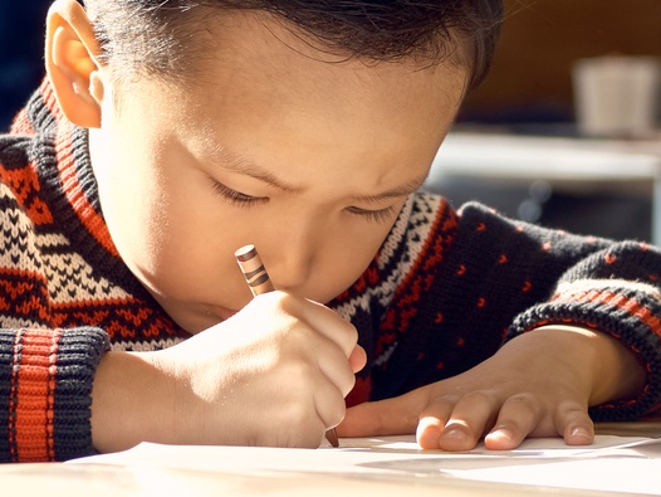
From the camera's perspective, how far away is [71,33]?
0.93 metres

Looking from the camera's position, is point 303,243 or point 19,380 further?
point 303,243

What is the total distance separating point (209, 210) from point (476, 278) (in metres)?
0.26

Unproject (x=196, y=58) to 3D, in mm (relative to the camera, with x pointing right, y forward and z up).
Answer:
(-73, 839, 103)

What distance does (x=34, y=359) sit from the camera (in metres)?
0.72

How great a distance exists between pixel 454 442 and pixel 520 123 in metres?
1.76

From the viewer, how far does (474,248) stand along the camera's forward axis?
1051 millimetres

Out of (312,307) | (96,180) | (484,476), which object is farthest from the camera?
(96,180)

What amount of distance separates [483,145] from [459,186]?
0.06 metres

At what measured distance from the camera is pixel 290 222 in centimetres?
82

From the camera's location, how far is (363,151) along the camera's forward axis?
81cm

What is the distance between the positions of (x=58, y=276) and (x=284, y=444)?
291 millimetres

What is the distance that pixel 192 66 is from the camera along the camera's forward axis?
2.76ft

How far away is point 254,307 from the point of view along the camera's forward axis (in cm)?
76

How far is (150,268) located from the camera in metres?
0.89

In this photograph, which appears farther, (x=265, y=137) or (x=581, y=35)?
(x=581, y=35)

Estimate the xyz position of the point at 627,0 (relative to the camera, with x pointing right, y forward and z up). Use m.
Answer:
(0.91, 4.77, 0.76)

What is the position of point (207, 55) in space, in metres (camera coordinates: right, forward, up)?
(-0.07, 0.84, 0.10)

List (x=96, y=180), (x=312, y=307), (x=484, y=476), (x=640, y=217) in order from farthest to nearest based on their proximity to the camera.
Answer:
(x=640, y=217) > (x=96, y=180) > (x=312, y=307) > (x=484, y=476)

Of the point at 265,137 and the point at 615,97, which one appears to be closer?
the point at 265,137

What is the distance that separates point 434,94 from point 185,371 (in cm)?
23

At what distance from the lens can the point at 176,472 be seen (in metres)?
0.56
